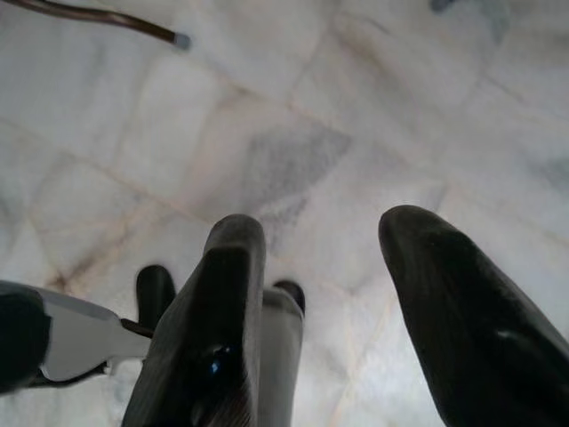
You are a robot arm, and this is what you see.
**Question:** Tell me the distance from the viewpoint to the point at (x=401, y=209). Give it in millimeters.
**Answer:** 101 millimeters.

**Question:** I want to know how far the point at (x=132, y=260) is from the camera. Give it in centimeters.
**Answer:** 66.3 centimeters.

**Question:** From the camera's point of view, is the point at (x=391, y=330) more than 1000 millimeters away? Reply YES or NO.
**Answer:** NO.

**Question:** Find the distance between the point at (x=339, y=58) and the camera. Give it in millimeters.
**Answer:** 648 millimeters.

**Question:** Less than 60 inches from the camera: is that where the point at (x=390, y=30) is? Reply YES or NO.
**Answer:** YES.

